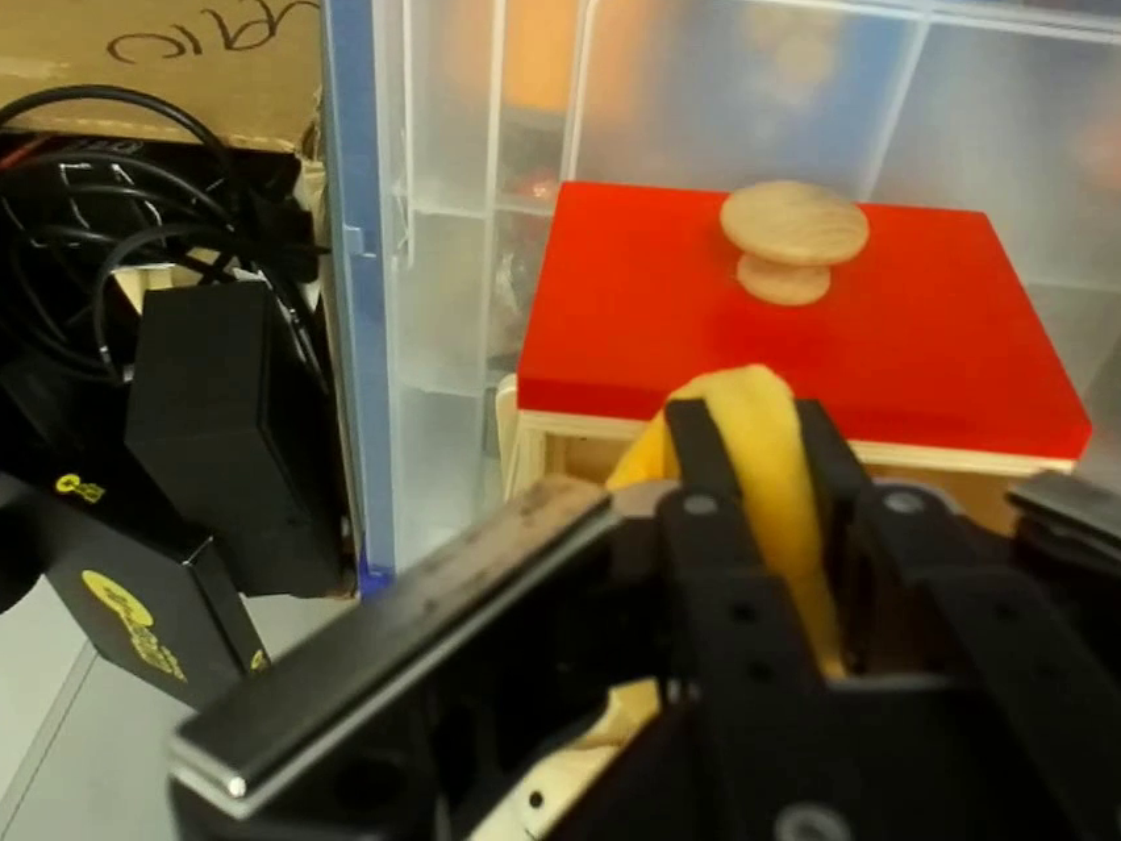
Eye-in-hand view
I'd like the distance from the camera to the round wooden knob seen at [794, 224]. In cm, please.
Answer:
Approximately 21.1 centimetres.
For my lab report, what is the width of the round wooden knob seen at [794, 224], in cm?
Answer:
Roughly 2.9 centimetres.
